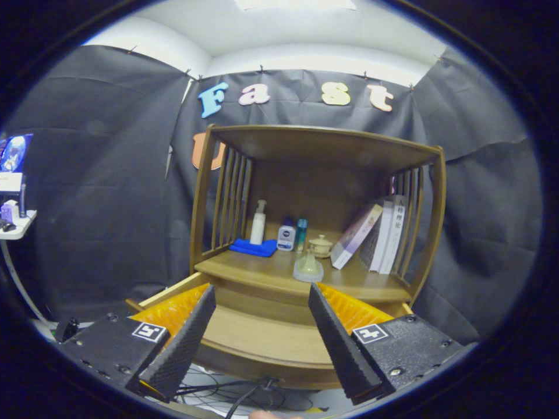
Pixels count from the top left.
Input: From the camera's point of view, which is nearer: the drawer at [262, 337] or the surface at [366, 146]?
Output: the drawer at [262, 337]
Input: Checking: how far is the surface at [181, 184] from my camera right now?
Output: 45 inches
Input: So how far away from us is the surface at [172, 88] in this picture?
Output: 38 inches
